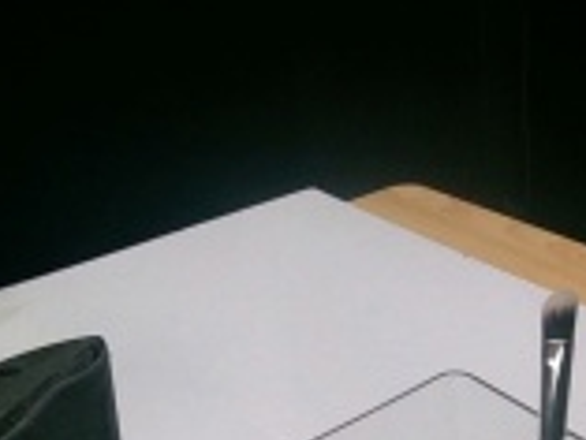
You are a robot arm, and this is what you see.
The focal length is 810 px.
[request] Is it the case that point [382, 210] lies farther from the camera than point [375, 397]? Answer in JSON.
[reply] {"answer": true}
[request] I need to know which is nearer the camera, point [192, 147] or point [550, 95]. Answer in JSON.
[reply] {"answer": "point [192, 147]"}
[request] Point [181, 180]: more than 0.41 m from the lens or not? Answer in JSON.
[reply] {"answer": true}
